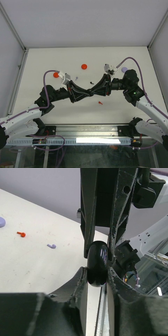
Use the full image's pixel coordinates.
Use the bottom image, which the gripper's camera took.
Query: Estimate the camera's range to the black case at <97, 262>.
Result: The distance between the lens and the black case at <97, 262> is 0.125 m.
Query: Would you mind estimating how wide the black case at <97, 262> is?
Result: Side to side, the width of the black case at <97, 262> is about 0.020 m.
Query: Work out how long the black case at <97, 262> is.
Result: The estimated length of the black case at <97, 262> is 0.045 m.
